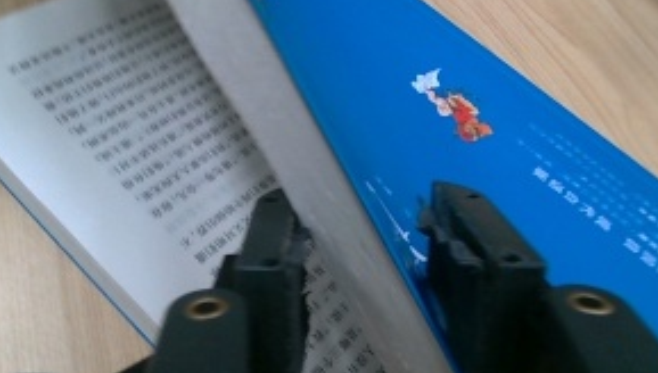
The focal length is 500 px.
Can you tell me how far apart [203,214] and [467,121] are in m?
0.10

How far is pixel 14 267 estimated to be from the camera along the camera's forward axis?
14.6cm

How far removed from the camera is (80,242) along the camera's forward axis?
141 millimetres

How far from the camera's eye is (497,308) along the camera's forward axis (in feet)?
0.24

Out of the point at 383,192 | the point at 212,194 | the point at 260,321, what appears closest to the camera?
the point at 260,321

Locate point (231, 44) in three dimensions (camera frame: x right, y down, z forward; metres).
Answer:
(-0.017, -0.025, 0.087)

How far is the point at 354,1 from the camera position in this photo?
0.20 meters

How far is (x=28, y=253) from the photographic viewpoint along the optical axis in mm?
149

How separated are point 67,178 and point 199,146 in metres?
0.04

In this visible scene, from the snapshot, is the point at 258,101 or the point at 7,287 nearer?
the point at 258,101

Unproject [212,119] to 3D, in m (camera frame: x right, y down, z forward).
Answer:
(-0.041, -0.024, 0.174)

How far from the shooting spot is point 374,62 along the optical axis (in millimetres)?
183

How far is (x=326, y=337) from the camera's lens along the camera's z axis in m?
0.15

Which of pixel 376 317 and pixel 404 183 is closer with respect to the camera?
pixel 376 317

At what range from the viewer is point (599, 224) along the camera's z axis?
0.17 m

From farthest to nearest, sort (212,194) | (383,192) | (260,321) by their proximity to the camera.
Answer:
(212,194) → (383,192) → (260,321)

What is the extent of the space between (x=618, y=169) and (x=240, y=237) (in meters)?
0.14

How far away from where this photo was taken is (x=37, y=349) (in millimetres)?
136

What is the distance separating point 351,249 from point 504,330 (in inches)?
1.16

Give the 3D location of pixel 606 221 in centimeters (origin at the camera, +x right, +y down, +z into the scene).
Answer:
(9.5, 1.2, 16.9)

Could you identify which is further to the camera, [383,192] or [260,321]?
[383,192]

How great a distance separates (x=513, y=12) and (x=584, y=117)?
7.6cm

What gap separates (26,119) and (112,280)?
0.199 ft
